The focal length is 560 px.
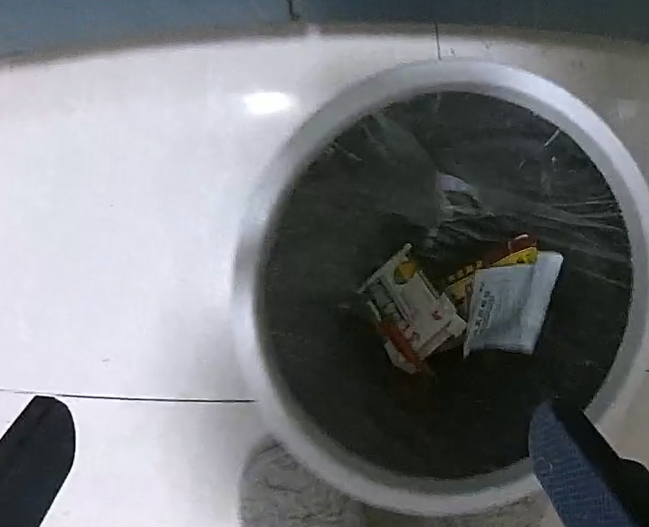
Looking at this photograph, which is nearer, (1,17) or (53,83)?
(1,17)

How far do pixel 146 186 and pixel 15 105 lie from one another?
18.0 cm

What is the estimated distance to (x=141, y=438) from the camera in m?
0.548

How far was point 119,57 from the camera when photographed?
51.1 cm

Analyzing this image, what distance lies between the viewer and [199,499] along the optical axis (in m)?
0.554

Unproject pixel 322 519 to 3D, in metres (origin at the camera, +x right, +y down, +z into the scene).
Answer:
(0.000, 0.259, 0.527)

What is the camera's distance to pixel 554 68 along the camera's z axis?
496 mm

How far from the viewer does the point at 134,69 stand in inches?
20.25

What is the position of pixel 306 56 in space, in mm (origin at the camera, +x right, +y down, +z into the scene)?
(-16, -198, 513)

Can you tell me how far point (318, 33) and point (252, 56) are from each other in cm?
6.7

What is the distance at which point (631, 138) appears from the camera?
0.500 m

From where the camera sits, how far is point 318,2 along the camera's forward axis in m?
0.367

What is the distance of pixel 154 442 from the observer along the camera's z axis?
549mm

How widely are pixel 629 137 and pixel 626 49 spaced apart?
9.5 centimetres

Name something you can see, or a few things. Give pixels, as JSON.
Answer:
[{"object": "wrappers", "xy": [453, 300]}, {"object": "lined bin", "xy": [635, 198]}]

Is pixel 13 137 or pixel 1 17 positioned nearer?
pixel 1 17

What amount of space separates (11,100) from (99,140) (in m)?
0.121
